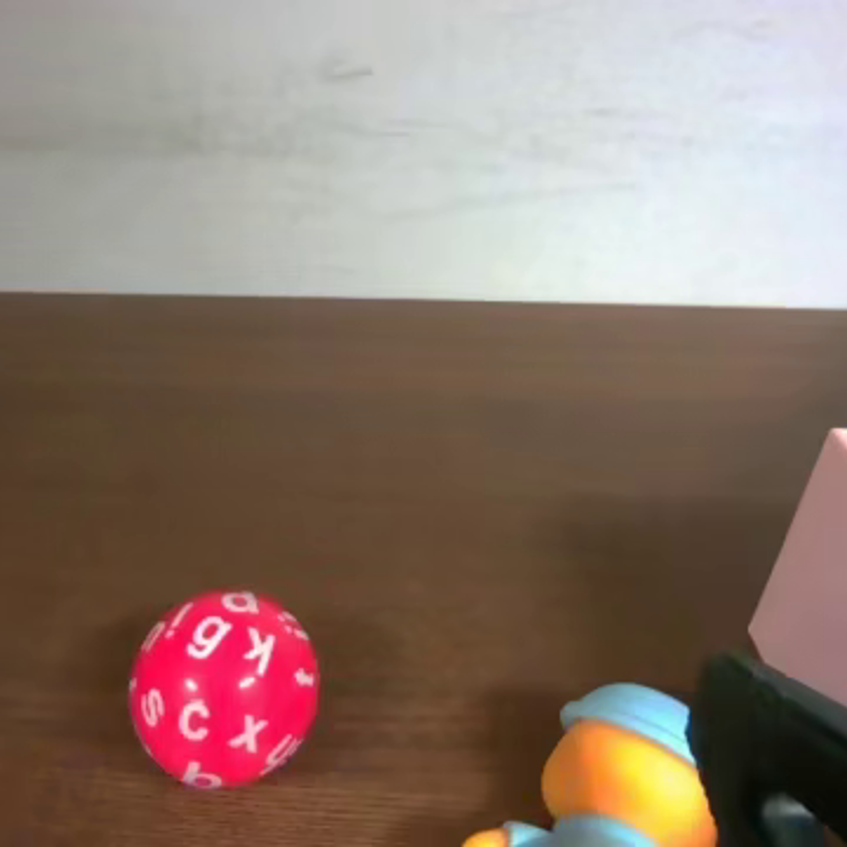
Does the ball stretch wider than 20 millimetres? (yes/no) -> yes
